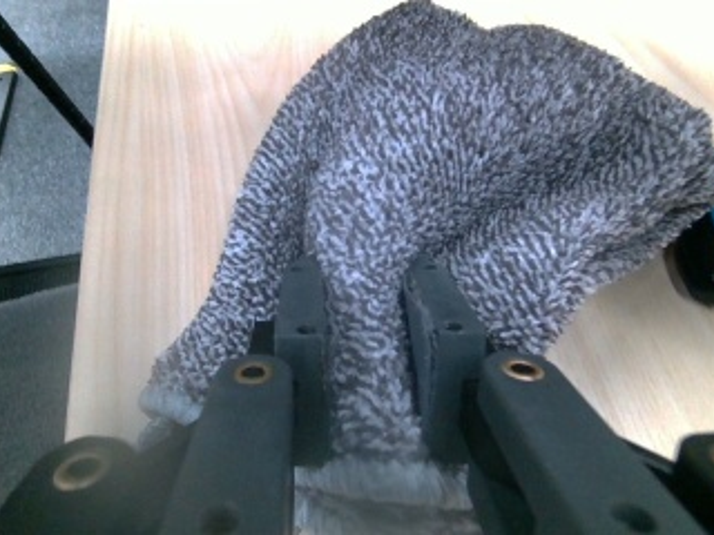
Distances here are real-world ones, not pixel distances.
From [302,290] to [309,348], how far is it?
0.01 metres

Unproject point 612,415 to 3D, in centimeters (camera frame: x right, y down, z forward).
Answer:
(6.9, 4.1, 13.8)

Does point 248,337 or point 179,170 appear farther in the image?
point 179,170

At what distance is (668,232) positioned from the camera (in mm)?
105

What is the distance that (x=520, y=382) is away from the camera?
0.217 ft

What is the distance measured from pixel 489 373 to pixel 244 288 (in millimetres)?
51

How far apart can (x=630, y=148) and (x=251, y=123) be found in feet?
0.46

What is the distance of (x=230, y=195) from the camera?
17.8 cm

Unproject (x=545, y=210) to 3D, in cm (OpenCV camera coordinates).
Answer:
(3.5, -1.1, 9.5)

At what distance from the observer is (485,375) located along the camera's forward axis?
0.224 ft

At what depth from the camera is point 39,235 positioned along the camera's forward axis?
976 millimetres

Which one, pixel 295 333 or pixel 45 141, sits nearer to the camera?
pixel 295 333

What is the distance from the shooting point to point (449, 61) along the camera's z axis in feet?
0.34

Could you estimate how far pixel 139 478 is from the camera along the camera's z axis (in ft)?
0.18

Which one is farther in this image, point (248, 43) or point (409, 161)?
point (248, 43)

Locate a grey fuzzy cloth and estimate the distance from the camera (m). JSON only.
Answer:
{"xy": [469, 210], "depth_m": 0.095}

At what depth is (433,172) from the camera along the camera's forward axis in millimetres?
94
